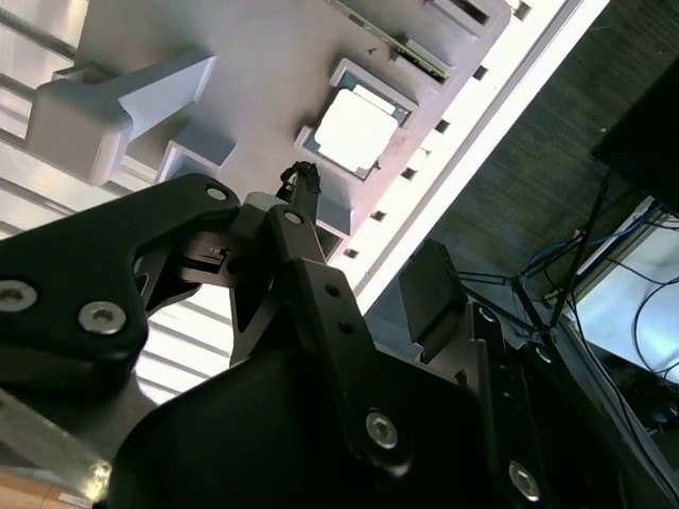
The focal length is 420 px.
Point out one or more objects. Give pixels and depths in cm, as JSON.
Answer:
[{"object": "cpu", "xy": [354, 128], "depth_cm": 26.5}]

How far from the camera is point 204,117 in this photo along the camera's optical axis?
279mm

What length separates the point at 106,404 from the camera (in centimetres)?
6.5

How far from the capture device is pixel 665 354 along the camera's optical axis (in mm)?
1362

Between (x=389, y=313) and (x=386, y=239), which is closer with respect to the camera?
(x=386, y=239)

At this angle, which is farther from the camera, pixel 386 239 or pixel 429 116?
pixel 386 239

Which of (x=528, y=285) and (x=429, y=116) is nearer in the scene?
(x=429, y=116)

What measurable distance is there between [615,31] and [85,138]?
1214 millimetres

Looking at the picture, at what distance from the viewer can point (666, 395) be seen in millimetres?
1581

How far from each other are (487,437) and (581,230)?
1.38 m

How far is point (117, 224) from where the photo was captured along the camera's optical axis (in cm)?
8.5

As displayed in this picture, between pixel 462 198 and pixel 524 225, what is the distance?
0.22 m

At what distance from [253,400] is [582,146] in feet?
4.26

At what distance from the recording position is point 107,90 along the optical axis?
0.512 feet

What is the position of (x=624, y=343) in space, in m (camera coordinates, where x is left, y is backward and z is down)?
(-0.919, -1.334, 0.295)

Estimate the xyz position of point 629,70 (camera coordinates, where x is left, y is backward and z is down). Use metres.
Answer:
(-0.718, -1.022, -0.445)

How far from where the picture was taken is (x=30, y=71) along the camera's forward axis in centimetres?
27.2

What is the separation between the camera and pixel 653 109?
1017mm
